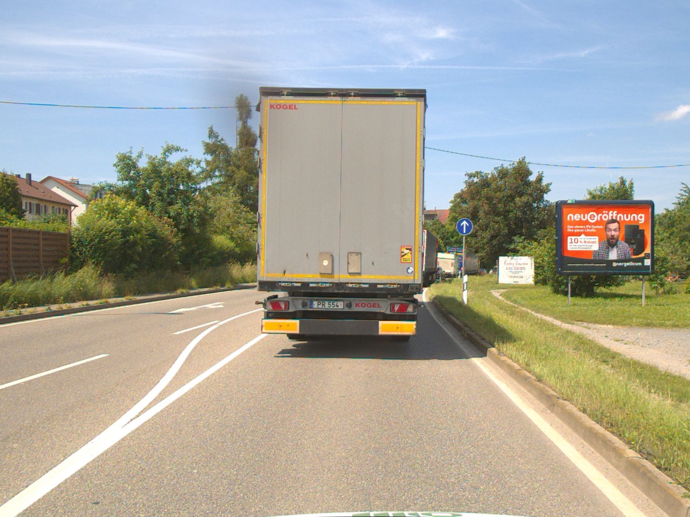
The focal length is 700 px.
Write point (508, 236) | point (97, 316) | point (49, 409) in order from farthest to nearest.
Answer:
1. point (508, 236)
2. point (97, 316)
3. point (49, 409)

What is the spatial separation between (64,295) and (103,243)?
393cm

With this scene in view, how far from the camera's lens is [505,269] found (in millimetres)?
47223

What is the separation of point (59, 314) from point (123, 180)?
1541cm

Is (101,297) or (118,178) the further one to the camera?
(118,178)

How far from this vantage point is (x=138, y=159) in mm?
32546

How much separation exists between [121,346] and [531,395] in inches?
286

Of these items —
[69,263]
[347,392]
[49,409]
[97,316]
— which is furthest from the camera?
[69,263]

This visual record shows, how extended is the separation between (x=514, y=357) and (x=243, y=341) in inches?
206

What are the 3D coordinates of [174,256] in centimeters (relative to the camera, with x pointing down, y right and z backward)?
(-6, -741, -3046)

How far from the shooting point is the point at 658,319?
22.7m

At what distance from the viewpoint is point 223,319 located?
17156 mm

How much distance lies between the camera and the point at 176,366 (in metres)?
9.84

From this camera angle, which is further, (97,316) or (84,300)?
(84,300)

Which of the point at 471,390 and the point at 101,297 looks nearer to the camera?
the point at 471,390

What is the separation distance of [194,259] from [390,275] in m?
24.6

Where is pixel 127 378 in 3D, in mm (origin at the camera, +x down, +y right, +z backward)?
(1464, -2790, -9042)

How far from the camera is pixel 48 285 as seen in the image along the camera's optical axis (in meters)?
19.6

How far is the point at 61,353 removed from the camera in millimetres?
11209

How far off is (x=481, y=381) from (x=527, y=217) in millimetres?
42624

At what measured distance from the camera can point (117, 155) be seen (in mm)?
31352

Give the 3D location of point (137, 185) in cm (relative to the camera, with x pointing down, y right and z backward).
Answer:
(-316, -947, -3215)

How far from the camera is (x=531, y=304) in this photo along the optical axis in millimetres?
28703
